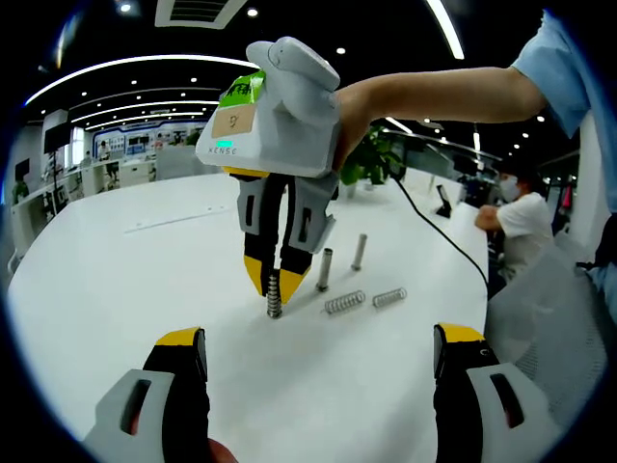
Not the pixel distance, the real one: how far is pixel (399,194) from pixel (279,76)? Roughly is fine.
About 114 cm.
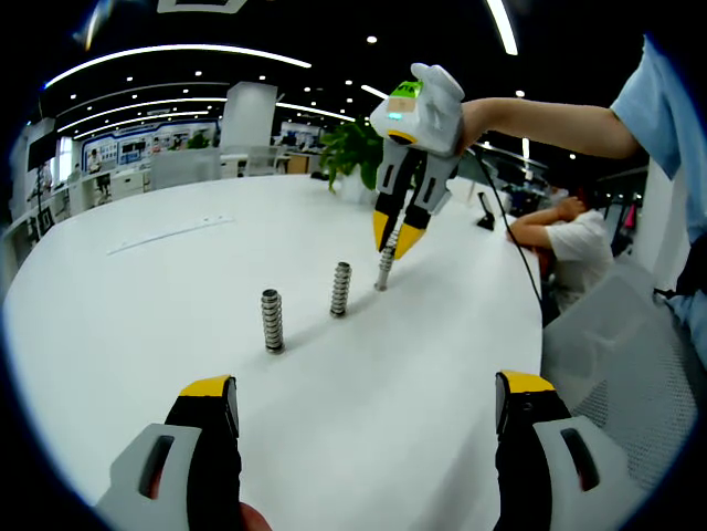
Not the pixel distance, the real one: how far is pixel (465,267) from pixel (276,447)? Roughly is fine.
About 42 cm.
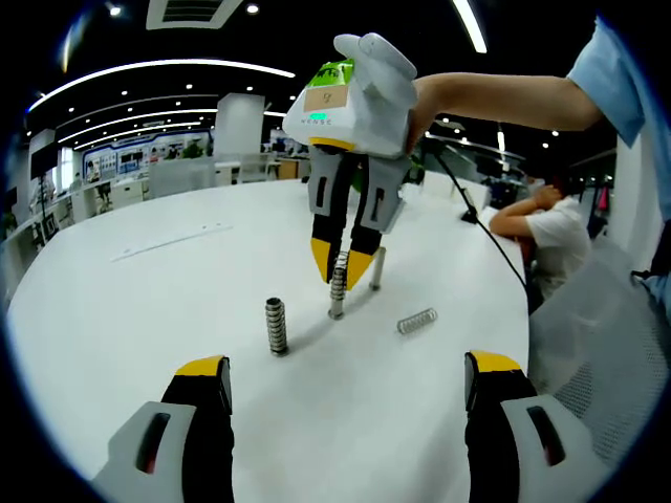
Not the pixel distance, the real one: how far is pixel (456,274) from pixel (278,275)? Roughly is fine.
About 30 cm.
